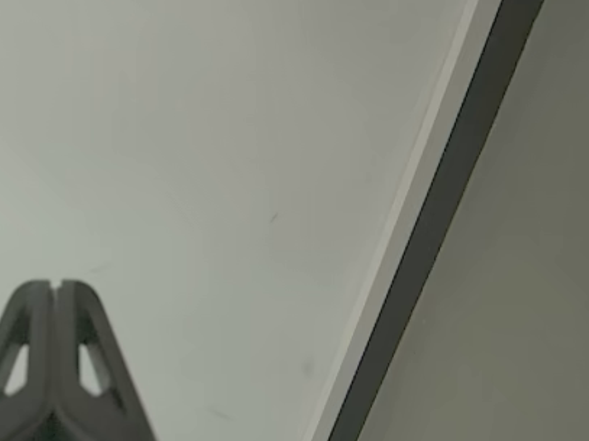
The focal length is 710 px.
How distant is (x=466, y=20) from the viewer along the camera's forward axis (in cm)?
73.3

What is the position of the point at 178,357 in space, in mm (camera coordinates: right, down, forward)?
(-131, 160, 826)

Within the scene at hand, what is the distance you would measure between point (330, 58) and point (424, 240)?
242 millimetres

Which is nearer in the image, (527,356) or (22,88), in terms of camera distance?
(22,88)

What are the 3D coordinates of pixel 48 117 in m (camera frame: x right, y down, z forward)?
(-0.225, -0.099, 0.638)

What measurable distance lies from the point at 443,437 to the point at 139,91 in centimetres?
49.8

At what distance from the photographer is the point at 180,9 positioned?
2.084 feet

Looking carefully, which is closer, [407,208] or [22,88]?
[22,88]

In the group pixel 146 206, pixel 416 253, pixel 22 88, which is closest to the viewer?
pixel 22 88

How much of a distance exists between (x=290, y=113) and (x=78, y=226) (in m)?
0.23

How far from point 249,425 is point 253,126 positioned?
405 millimetres

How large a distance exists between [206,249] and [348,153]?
171 mm

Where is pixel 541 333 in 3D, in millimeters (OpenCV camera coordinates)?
(214, 103, 733)

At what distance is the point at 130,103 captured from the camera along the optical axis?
2.167 feet

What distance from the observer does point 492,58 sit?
2.486 ft

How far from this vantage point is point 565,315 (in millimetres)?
712

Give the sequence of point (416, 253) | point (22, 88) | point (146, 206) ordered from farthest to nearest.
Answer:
point (416, 253) → point (146, 206) → point (22, 88)

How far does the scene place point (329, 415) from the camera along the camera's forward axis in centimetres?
93.0

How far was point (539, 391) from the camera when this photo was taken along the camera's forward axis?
2.395 feet

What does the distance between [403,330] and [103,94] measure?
0.47 m

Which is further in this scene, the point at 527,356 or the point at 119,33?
the point at 527,356

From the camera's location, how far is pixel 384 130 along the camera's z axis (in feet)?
2.52

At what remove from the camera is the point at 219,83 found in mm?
682
